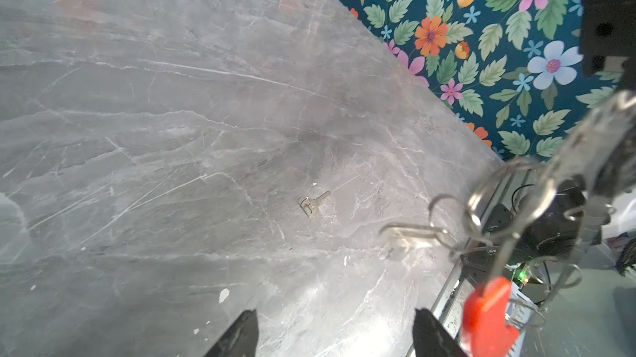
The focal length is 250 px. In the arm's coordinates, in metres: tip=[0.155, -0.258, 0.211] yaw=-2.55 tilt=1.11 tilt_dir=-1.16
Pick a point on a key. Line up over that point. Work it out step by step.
Key: pixel (309, 204)
Going straight down, the gripper lands at: (267, 353)
Gap right in the picture ≈ 0.032 m
Gap up in the picture ≈ 0.164 m
Picture right, in the arm's axes = (cos(yaw), sin(yaw)) = (cos(-2.55), sin(-2.55)) = (-0.830, -0.558)
Picture up, in the arm's axes = (-sin(yaw), cos(yaw)) = (0.558, -0.830)
Move = gap right × picture right + gap up × picture up = 0.032 × (-0.830, -0.558) + 0.164 × (0.558, -0.830) = (0.065, -0.154) m
New position = tip + move = (0.155, -0.258) + (0.065, -0.154) = (0.220, -0.412) m
Distance to move = √(0.065² + (-0.154)²) = 0.167 m
Lined up to begin with (within 0.02 m)? 0.167 ≥ 0.02, so no
